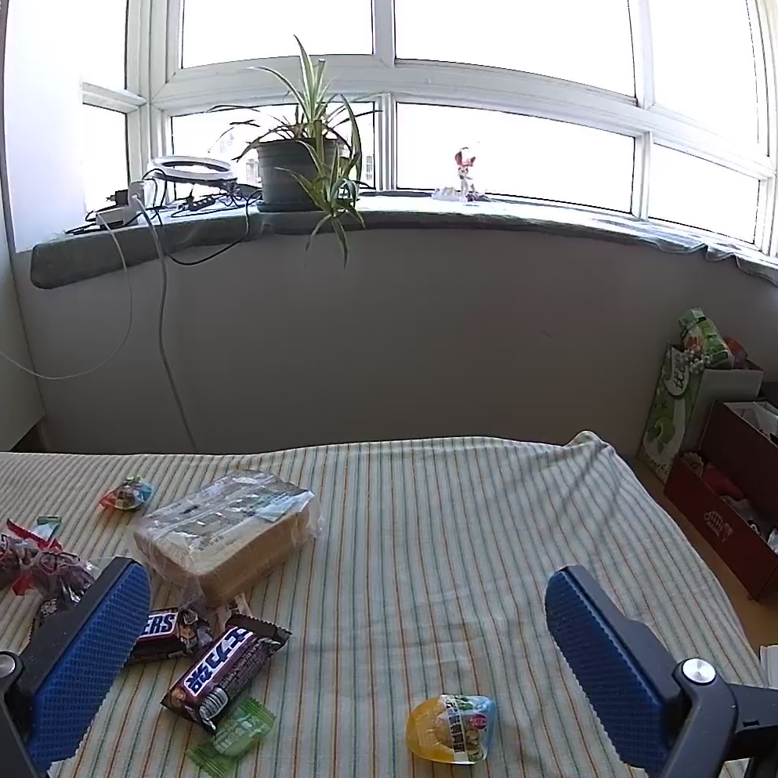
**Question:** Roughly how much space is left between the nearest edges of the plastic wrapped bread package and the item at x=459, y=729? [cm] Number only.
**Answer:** 13

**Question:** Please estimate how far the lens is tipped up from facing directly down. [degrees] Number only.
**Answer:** 65

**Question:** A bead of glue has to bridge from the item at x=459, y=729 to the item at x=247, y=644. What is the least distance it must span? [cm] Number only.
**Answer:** 8

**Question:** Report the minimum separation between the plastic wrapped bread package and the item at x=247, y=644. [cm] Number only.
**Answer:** 2

